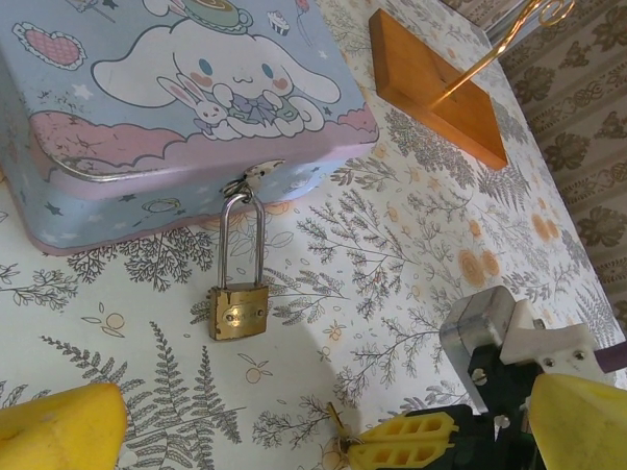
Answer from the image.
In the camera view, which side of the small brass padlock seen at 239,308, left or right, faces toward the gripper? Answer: right
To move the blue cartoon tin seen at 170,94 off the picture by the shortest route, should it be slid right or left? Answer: left
